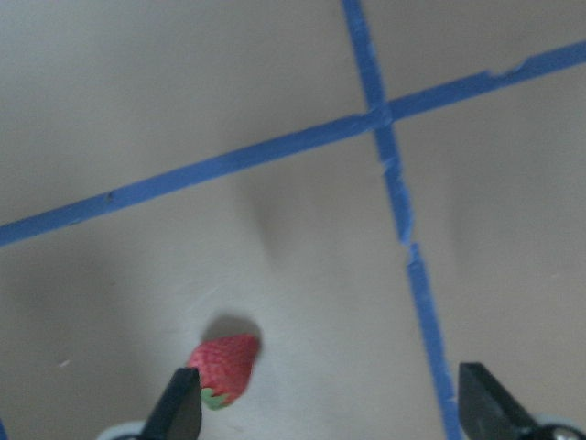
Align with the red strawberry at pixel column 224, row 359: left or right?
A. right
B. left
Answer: B.
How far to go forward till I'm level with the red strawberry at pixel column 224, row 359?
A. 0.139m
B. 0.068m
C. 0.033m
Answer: C.
